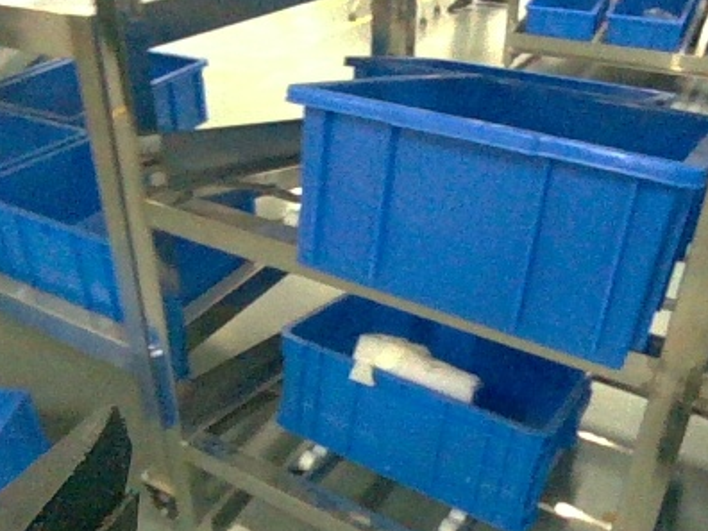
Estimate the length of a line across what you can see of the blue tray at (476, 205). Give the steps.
Actual size ≈ 33.0 cm
Endpoints: (303, 171), (680, 245)
Apparent size = √((680 - 303)² + (245 - 171)²) = 384 px
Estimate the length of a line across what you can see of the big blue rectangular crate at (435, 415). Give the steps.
Actual size ≈ 41.4 cm
Endpoints: (284, 365), (557, 456)
Apparent size = √((557 - 284)² + (456 - 365)²) = 288 px
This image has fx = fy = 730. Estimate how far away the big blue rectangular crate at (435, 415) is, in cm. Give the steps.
Distance from the camera = focal length · actual size / apparent size = 730 · 41.4 / 288 = 104.9 cm
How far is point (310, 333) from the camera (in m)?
1.13
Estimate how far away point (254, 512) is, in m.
1.34
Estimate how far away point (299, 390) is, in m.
1.10
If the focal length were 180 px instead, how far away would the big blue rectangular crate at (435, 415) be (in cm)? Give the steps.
Distance from the camera = focal length · actual size / apparent size = 180 · 41.4 / 288 = 25.9 cm
